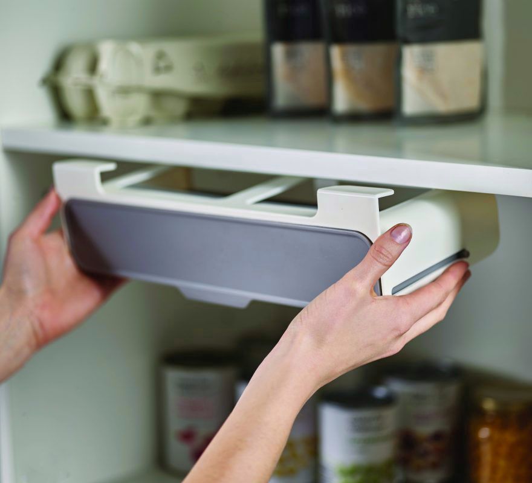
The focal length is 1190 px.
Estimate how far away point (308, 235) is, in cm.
84.8
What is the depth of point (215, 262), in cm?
90.5
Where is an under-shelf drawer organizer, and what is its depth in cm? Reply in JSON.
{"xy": [262, 235], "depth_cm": 86.9}
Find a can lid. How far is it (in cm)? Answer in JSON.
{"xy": [426, 372], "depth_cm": 118.6}
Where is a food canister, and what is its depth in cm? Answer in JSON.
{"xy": [194, 403], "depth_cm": 120.2}
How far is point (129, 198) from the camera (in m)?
0.94
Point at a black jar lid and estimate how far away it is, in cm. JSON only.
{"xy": [361, 398], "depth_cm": 114.9}
